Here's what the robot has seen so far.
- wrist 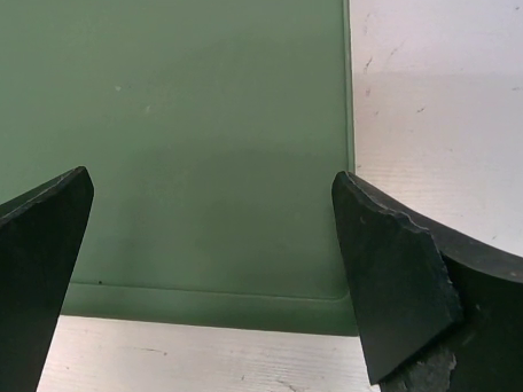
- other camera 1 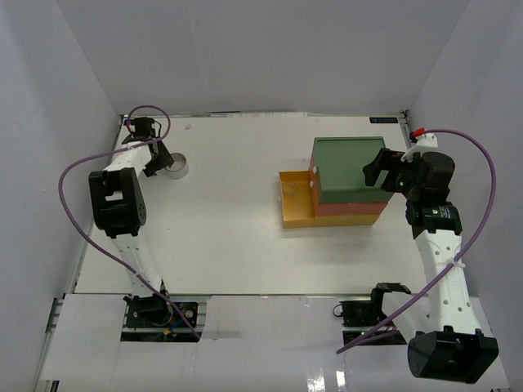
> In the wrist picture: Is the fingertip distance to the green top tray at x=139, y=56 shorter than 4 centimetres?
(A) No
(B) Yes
(A) No
